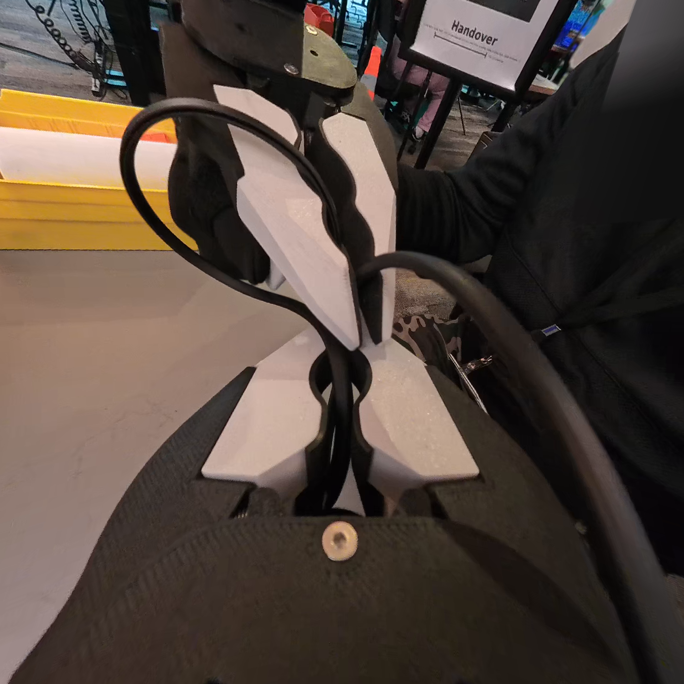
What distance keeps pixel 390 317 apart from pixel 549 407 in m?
0.058

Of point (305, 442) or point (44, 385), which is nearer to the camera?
point (305, 442)

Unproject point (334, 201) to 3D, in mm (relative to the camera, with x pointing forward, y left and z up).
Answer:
(119, 3, 58)

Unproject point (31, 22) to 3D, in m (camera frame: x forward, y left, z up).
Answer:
(2.297, 2.488, 2.559)

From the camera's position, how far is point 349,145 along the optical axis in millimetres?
116

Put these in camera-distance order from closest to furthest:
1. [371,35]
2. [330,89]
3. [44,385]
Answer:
[330,89] < [44,385] < [371,35]

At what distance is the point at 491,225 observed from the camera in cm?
35.3

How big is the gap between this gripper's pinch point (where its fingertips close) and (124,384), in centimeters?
29.4

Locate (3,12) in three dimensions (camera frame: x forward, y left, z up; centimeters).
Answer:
(228.1, 269.4, 261.8)

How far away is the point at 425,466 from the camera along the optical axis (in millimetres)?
65

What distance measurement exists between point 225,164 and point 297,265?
40 mm

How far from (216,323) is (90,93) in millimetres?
2696

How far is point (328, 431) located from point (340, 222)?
7.8 centimetres

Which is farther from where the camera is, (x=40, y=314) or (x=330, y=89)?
(x=40, y=314)

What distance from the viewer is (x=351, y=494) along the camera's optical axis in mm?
304

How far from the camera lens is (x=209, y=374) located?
0.341 meters

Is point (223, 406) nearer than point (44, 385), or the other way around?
point (223, 406)

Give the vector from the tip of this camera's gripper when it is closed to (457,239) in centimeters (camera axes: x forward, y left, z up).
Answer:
(21.4, -14.7, 11.5)

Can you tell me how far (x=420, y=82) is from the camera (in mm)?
2103

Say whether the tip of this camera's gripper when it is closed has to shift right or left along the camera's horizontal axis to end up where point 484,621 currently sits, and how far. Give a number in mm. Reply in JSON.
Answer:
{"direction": "right", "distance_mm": 20}

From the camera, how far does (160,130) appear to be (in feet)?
1.496

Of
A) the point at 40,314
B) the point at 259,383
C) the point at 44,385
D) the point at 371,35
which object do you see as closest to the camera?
the point at 259,383

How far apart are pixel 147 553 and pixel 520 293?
370mm

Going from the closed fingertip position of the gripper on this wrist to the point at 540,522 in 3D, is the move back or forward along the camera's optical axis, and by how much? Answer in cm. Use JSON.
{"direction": "back", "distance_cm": 9.7}

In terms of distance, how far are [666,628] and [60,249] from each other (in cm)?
57.3

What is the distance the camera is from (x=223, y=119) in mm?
88

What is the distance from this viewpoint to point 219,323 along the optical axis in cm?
38.1
